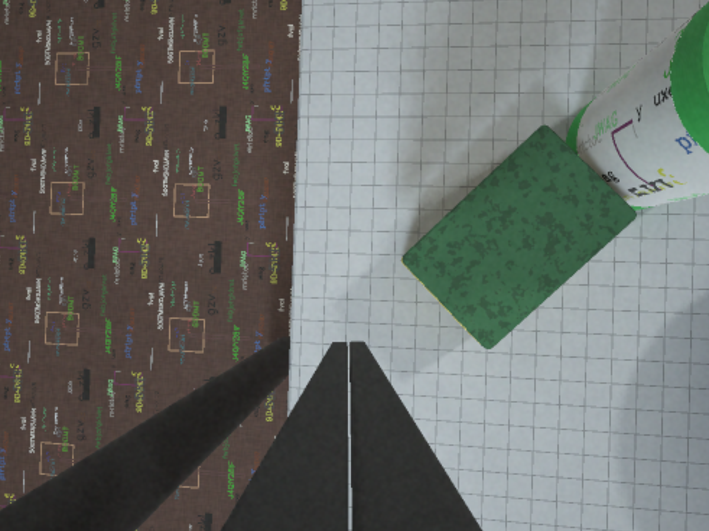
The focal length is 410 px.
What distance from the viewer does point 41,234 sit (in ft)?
3.82

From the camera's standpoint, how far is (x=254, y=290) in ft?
3.61

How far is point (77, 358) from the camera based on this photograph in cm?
115.2

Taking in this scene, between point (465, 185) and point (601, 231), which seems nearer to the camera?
point (601, 231)

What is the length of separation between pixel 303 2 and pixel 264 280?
0.91 meters

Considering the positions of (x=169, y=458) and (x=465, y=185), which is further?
(x=169, y=458)

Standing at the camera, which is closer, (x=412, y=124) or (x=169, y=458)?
(x=412, y=124)

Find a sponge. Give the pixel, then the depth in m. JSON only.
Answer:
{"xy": [517, 237], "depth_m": 0.183}

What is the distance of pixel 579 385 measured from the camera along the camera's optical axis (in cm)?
21.7

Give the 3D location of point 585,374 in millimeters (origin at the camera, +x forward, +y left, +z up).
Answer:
(216, -122, -58)

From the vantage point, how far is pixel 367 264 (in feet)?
0.75

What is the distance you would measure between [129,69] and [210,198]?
1.420ft

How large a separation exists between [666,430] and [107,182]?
1301 millimetres

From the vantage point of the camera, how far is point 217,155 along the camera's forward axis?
1111 millimetres

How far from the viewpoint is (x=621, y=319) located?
215 millimetres

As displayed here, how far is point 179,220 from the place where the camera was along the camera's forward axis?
1122mm

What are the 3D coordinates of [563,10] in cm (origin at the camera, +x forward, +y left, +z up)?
(21.8, -11.3, 13.7)

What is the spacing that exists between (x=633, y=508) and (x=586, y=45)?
246mm
